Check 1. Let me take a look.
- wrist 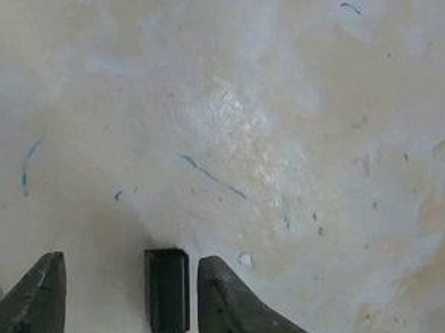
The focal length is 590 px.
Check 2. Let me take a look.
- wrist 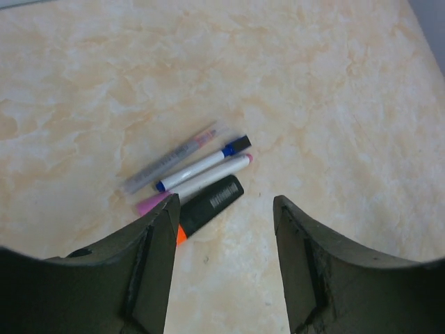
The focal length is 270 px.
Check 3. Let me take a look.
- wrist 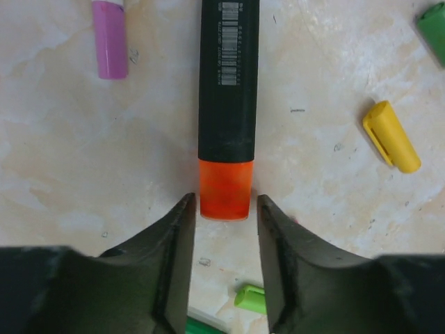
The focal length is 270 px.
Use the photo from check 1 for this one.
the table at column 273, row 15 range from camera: 0.183 m.
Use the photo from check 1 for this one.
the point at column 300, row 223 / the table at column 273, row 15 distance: 0.064 m.
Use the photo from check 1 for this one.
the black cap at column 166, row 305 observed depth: 0.169 m.
